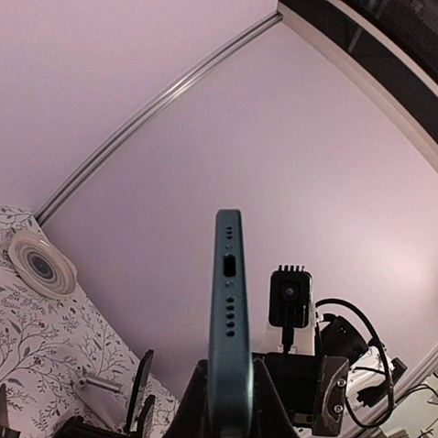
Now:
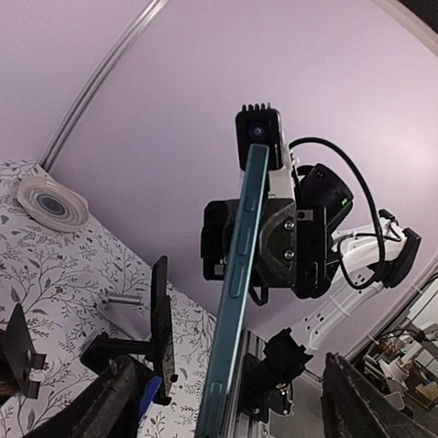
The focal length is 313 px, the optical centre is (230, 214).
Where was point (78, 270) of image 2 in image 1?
[58, 342]
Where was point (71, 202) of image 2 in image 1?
[61, 267]
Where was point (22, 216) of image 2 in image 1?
[9, 272]
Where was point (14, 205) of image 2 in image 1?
[3, 258]
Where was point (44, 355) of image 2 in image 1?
[18, 433]
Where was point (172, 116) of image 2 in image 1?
[177, 203]
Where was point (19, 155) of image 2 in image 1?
[17, 202]
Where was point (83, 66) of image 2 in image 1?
[99, 130]
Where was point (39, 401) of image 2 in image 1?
out of view
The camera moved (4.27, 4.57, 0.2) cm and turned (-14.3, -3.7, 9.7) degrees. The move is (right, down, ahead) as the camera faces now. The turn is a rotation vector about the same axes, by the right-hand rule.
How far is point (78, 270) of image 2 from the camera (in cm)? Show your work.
In image 1: (58, 342)
Lens distortion: too large to triangulate
Depth by eye ≈ 54.1 cm
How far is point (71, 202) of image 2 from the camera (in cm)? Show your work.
In image 1: (61, 267)
Lens distortion: too large to triangulate
Depth by eye ≈ 70.0 cm
